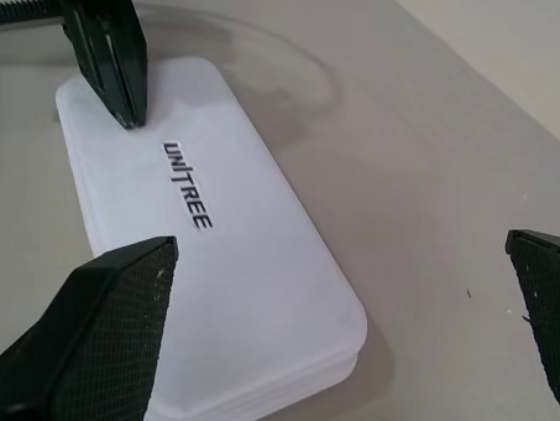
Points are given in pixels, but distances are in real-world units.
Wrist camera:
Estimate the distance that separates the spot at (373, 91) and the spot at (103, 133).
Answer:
It comes to 0.172 m.
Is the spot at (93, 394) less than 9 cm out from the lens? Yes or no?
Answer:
Yes.
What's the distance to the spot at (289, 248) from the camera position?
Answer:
I'd say 0.221 m.
